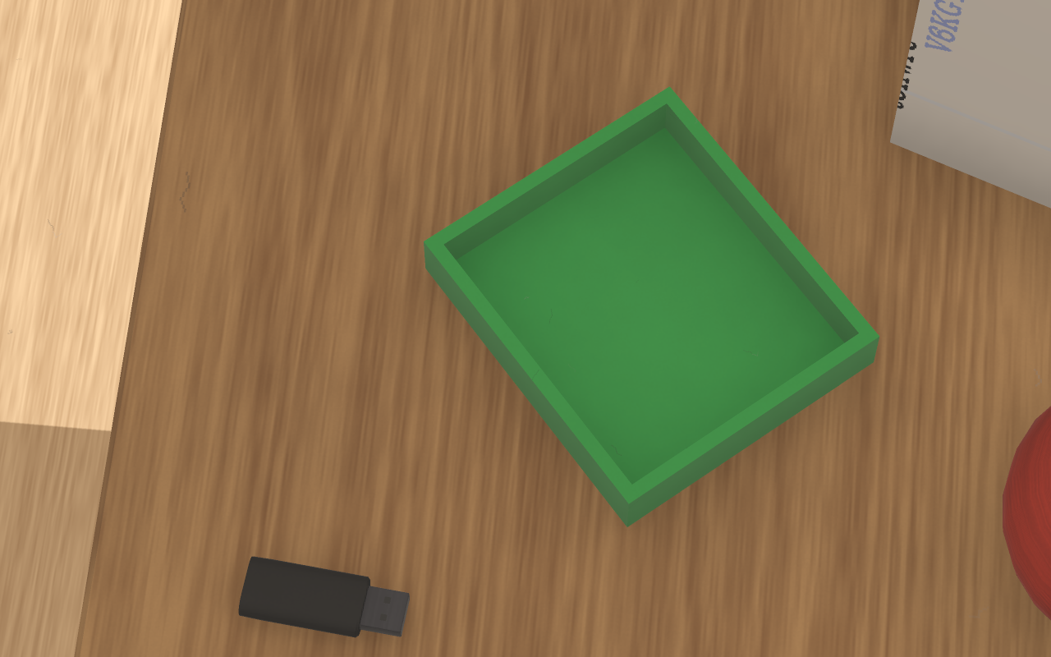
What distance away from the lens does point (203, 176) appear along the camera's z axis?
3.127ft

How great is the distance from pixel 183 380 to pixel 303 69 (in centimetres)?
11.0

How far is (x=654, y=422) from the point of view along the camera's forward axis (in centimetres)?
91.4

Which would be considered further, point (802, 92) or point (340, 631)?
point (802, 92)

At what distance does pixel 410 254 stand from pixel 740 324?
0.10m

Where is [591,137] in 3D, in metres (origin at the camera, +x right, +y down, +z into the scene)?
(0.020, -0.057, 0.938)

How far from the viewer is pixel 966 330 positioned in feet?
3.05

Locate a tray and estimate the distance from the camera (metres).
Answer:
[649,305], 0.930 metres

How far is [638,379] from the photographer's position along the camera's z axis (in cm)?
92.0

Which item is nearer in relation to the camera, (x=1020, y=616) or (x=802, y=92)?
(x=1020, y=616)

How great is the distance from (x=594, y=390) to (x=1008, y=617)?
13.6 cm

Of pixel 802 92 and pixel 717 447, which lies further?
pixel 802 92

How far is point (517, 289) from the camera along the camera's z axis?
933 mm

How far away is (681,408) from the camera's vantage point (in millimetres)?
916

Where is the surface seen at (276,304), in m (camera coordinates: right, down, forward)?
(-0.074, -0.007, 0.934)

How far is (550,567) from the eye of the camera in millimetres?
898

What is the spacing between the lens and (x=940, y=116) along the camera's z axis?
3.050ft

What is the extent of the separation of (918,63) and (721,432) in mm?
122
